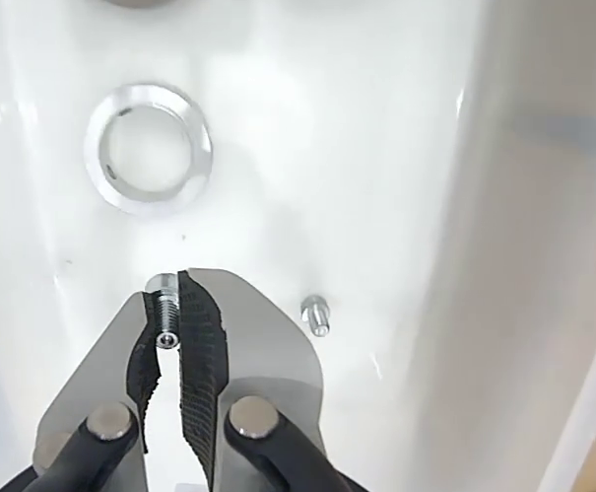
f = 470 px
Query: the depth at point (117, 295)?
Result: about 212 millimetres
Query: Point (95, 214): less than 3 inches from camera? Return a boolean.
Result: false
